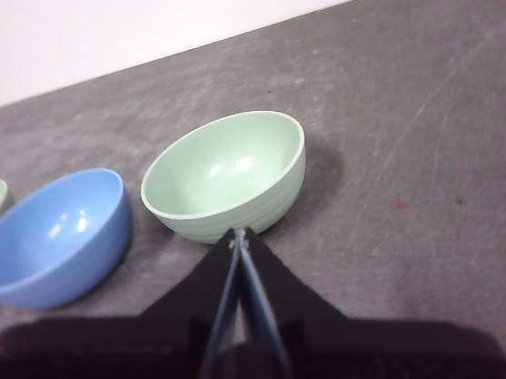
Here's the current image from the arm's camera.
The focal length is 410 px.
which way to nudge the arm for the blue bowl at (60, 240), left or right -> left
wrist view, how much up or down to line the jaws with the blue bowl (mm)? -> down: 142
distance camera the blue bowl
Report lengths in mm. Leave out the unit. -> 393
